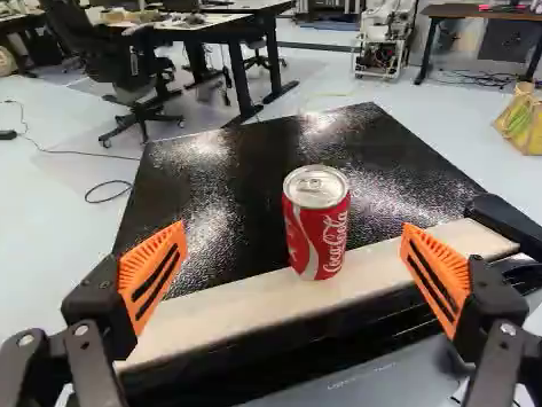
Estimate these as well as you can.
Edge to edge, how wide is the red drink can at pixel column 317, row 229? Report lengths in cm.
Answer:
Probably around 5.4 cm.
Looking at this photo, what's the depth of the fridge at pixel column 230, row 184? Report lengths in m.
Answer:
Its depth is about 0.411 m.
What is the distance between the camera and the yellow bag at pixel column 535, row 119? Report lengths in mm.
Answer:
Maybe 1647 mm.
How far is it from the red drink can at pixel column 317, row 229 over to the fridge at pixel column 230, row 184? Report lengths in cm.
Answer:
About 21.9 cm apart.
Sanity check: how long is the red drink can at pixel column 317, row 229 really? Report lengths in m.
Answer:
Estimated 0.113 m.
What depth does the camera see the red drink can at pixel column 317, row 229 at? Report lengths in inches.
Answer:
Its depth is about 8.9 in.
